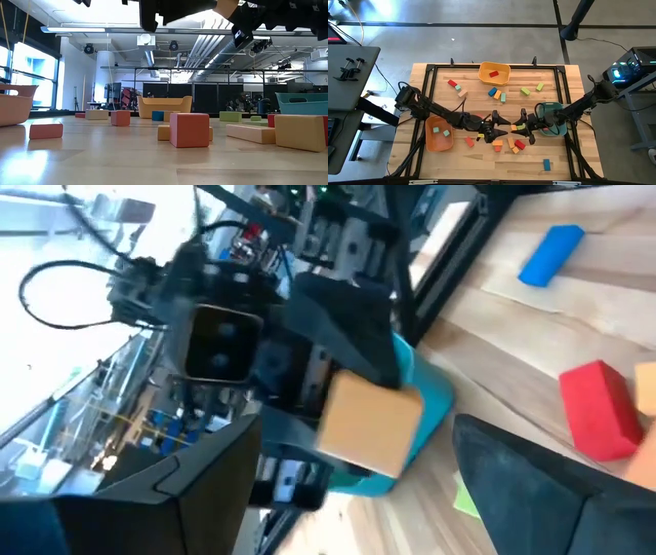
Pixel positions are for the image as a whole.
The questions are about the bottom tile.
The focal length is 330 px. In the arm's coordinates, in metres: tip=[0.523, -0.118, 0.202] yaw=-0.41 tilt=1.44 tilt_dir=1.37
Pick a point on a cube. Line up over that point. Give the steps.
Cube: pixel (370, 427)
Spot straight below the gripper: (371, 436)
Error right in the image ≈ 0.001 m
Error up in the image ≈ 0.004 m
Image right, in the arm's axes = (cos(yaw), sin(yaw)) = (cos(-0.41), sin(-0.41)) = (0.917, -0.399)
Image up, in the arm's axes = (-sin(yaw), cos(yaw)) = (0.399, 0.917)
Move = error right · image right + error up · image up = 0.001 · (0.917, -0.399) + 0.004 · (0.399, 0.917) = (0.003, 0.003) m
Goal = tip + move = (0.523, -0.118) + (0.003, 0.003) = (0.526, -0.115) m
Length of the move = √(0.003² + 0.003²) = 0.004 m
Lined up already (within 0.02 m)? 0.004 < 0.02, so yes
